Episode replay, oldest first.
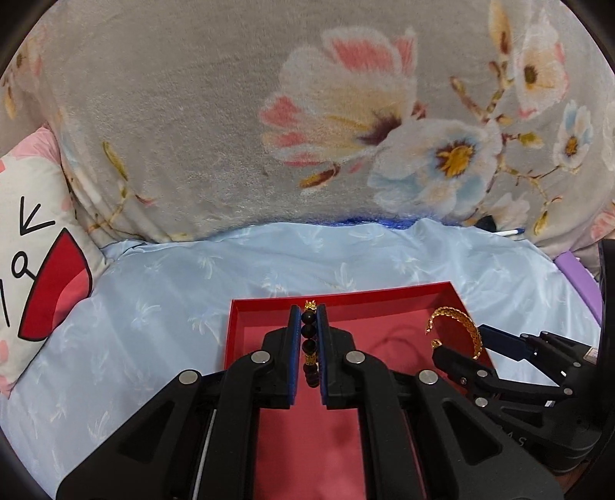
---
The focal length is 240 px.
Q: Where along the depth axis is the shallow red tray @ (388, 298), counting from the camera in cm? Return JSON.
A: {"value_cm": 23.7}
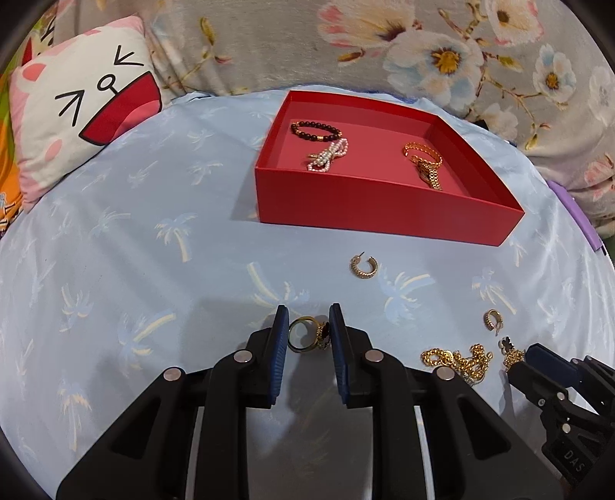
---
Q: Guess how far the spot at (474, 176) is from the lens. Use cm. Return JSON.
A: {"value_cm": 22.6}
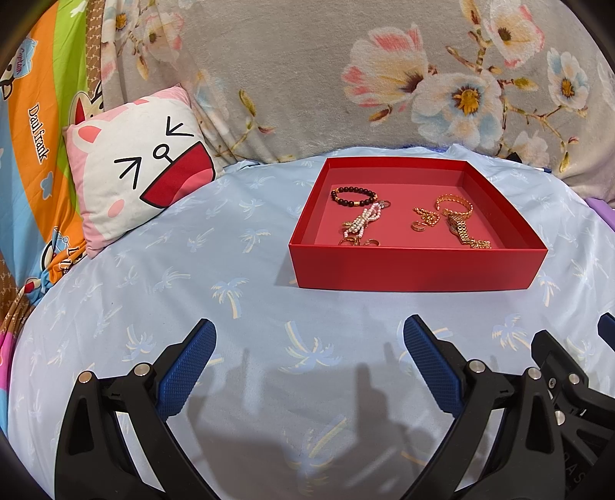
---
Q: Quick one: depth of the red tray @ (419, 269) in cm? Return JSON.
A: {"value_cm": 17.2}
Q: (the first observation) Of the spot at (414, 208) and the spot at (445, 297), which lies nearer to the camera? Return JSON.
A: {"value": "spot at (445, 297)"}
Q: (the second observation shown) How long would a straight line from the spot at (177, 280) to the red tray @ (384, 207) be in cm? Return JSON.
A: {"value_cm": 15.1}
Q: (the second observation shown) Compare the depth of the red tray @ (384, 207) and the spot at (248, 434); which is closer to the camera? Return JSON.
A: {"value": "spot at (248, 434)"}
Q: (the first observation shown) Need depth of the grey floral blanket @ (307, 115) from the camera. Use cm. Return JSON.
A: {"value_cm": 23.0}
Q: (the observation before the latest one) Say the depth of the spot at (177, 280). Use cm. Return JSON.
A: {"value_cm": 13.8}
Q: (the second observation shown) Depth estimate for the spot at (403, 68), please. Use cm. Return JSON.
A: {"value_cm": 34.3}
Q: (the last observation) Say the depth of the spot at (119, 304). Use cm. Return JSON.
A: {"value_cm": 21.5}
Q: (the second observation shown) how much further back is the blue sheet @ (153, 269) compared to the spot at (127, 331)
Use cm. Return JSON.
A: {"value_cm": 3.2}
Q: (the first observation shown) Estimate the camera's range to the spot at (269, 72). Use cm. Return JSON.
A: {"value_cm": 18.8}
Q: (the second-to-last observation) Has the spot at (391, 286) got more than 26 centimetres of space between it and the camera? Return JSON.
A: {"value": false}
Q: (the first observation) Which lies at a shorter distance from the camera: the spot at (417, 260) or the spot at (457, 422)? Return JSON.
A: {"value": "spot at (457, 422)"}
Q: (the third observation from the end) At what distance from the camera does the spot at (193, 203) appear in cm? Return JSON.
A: {"value_cm": 30.6}
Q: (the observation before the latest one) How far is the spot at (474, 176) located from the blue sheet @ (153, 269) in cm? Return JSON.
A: {"value_cm": 33.9}
